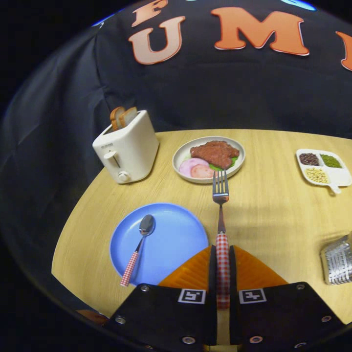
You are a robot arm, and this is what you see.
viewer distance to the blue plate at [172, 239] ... 29.4 centimeters
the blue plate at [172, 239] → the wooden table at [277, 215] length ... 21.9 centimeters
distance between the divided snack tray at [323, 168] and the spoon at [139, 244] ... 49.1 centimeters
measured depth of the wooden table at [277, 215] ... 26.2 centimeters
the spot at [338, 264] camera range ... 10.7 centimeters
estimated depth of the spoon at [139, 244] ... 29.1 centimeters
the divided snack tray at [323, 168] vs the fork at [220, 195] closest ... The fork
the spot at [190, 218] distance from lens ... 30.7 centimeters
